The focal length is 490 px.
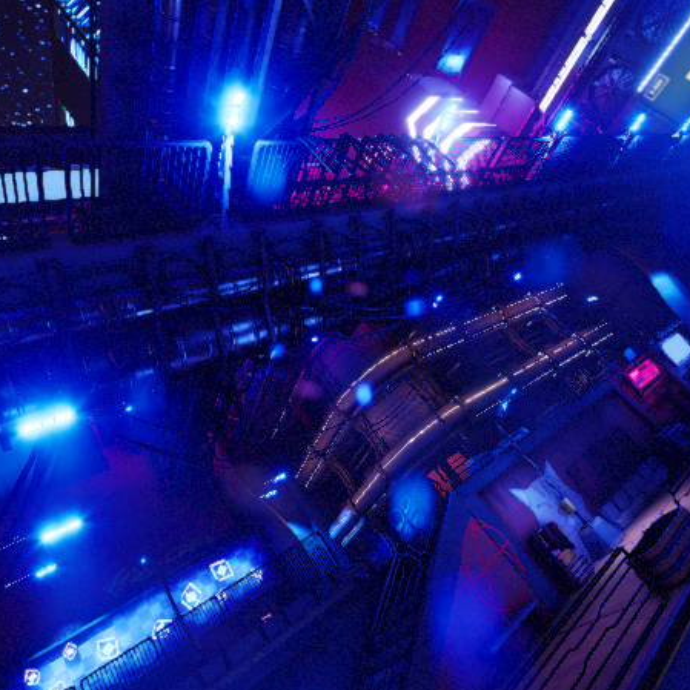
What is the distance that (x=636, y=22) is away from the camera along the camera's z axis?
3674 centimetres

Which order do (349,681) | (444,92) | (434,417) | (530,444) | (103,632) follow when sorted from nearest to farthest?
(349,681) < (530,444) < (103,632) < (434,417) < (444,92)

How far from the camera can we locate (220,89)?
1437 cm

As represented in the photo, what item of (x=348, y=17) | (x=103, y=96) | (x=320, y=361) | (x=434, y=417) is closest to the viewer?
(x=103, y=96)

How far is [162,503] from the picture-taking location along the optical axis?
2734 cm

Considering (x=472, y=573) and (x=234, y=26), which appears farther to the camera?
(x=472, y=573)

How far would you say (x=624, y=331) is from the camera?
39.7 meters

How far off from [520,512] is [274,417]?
1968cm

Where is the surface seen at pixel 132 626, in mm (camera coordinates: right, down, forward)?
(-9709, 12806, 22647)

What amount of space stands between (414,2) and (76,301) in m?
63.3

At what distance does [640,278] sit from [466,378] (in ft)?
60.1

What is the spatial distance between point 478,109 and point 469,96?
4.48 metres

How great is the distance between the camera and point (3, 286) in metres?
9.64

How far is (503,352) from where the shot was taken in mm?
35144

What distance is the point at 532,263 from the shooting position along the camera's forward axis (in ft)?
75.7

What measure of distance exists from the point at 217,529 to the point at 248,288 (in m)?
20.0

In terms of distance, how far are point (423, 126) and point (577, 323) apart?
79.7 ft

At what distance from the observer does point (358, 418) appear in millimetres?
30313

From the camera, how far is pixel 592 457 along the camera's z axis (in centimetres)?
2173

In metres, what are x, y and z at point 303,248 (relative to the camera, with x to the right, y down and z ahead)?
(-1.27, -2.94, 14.73)

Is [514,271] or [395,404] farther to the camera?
[395,404]

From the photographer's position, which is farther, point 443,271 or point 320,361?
point 320,361

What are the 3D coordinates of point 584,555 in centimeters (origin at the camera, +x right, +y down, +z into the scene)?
(862, 756, 1811)
